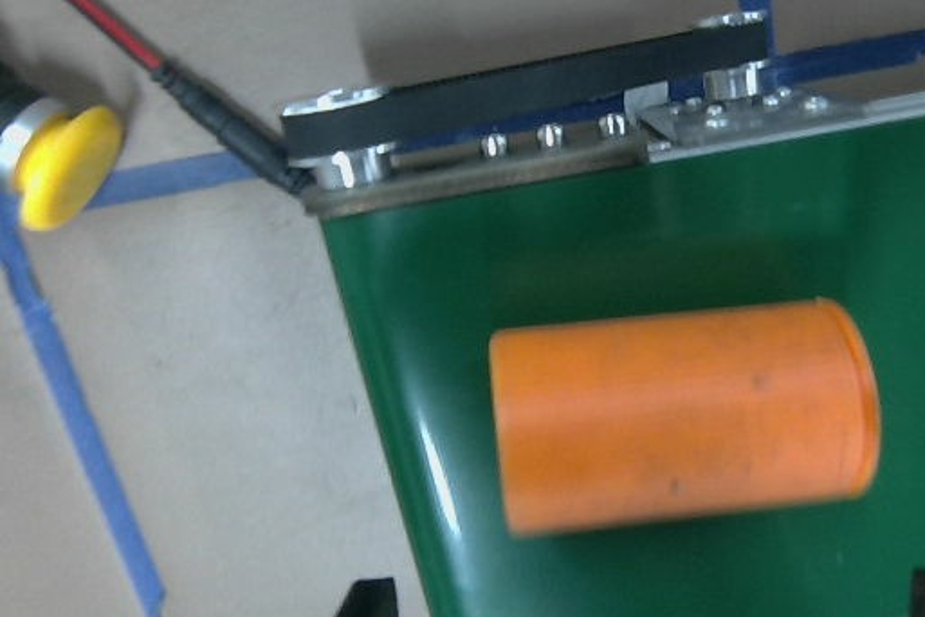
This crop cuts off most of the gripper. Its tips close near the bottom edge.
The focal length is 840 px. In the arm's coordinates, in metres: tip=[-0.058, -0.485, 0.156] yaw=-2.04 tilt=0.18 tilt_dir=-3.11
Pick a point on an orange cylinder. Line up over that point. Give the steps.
Orange cylinder: at (646, 419)
Going straight down, the gripper lands at: (617, 477)
Error right in the picture ≈ 0.007 m
Error up in the picture ≈ 0.015 m
Picture right, in the arm's axes = (cos(yaw), sin(yaw)) = (cos(-2.04), sin(-2.04)) = (-0.452, -0.892)
Picture up, in the arm's axes = (-sin(yaw), cos(yaw)) = (0.892, -0.452)
Move = error right · picture right + error up · picture up = 0.007 · (-0.452, -0.892) + 0.015 · (0.892, -0.452) = (0.010, -0.013) m
Goal = tip + move = (-0.058, -0.485) + (0.010, -0.013) = (-0.048, -0.498) m
Distance to move = √(0.010² + (-0.013)²) = 0.016 m
Lined up before the move (within 0.02 m)? 0.016 < 0.02, so yes
